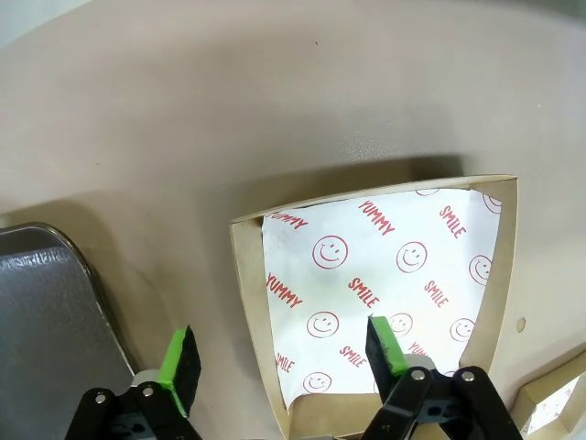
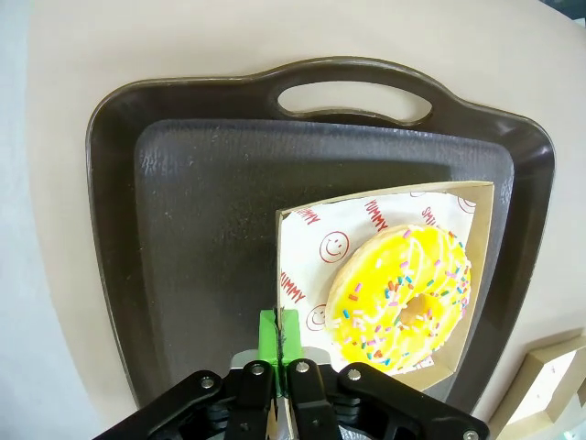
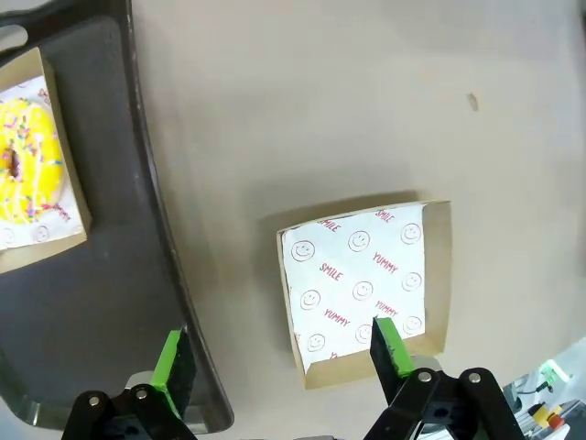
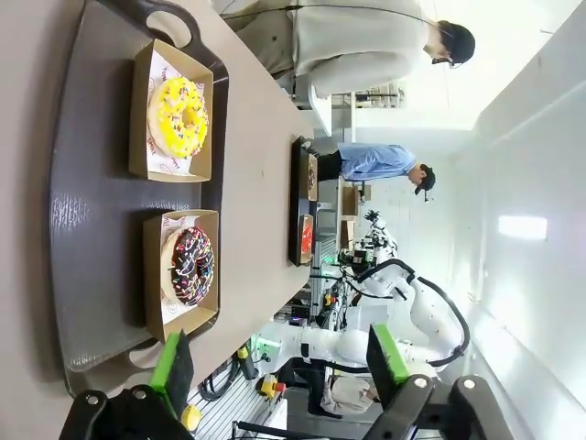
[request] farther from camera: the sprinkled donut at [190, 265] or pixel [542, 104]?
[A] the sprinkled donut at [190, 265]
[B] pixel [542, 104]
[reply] [B]
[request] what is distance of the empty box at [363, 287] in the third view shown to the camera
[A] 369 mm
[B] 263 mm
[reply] [B]
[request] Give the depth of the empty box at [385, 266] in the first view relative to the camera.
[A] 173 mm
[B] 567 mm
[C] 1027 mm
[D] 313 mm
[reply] [A]
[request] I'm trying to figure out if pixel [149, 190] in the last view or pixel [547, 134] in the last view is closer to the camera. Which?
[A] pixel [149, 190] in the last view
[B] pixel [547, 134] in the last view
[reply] [A]
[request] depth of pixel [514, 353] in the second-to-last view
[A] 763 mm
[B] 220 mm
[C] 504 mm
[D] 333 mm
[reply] [D]
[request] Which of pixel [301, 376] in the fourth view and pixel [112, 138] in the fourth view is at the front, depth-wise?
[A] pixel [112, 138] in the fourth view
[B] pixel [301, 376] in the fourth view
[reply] [A]
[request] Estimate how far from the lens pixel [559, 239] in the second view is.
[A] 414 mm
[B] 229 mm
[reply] [B]
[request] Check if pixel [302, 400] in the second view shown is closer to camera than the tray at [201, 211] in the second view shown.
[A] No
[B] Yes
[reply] [B]
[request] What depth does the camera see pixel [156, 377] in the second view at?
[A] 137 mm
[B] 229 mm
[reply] [B]
